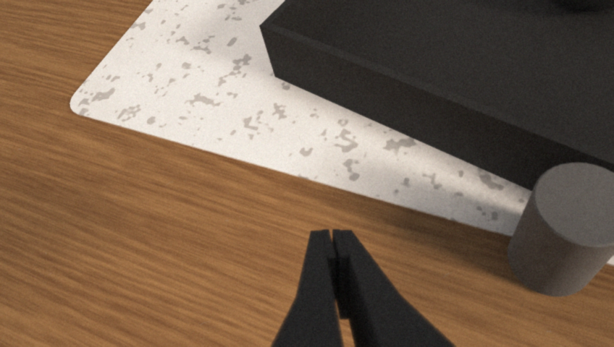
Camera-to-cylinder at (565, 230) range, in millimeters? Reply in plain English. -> 166 millimetres or so.
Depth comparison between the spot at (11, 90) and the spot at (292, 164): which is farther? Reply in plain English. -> The spot at (11, 90) is further.
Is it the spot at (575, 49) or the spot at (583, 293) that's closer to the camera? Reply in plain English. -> Should be the spot at (583, 293).
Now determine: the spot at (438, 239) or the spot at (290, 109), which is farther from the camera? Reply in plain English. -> The spot at (290, 109) is deeper.
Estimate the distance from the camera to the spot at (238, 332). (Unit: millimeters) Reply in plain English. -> About 220 millimetres from the camera.
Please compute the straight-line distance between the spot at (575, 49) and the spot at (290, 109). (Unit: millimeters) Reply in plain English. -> Around 167 millimetres, point to point.
